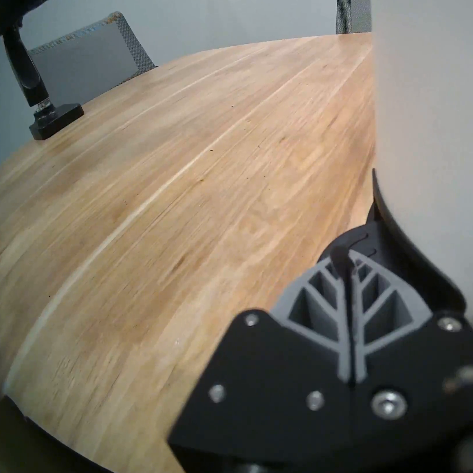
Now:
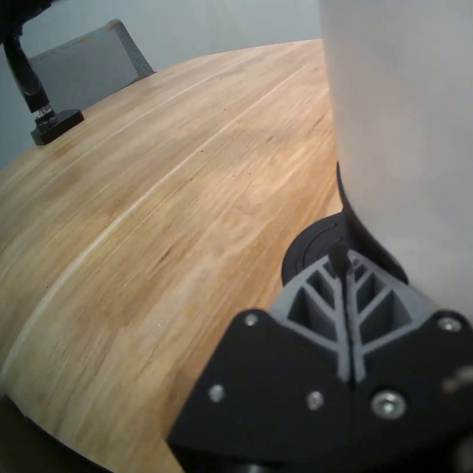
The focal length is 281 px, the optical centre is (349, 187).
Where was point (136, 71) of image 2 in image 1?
[136, 65]
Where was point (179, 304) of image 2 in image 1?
[198, 319]
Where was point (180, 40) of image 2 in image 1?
[181, 34]
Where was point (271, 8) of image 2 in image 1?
[273, 3]
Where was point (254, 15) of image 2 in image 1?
[256, 10]
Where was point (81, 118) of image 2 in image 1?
[81, 113]
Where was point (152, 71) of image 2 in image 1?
[153, 65]
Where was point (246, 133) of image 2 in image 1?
[257, 132]
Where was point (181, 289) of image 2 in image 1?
[199, 301]
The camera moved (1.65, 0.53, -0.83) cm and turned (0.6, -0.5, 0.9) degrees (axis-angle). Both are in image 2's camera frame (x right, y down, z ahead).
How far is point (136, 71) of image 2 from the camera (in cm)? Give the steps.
Same point in image 1: (136, 65)
Lens distortion: too large to triangulate
Estimated depth ≈ 97.5 cm
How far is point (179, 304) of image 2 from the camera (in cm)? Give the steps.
Same point in image 1: (198, 319)
Lens distortion: too large to triangulate
Estimated depth ≈ 13.3 cm
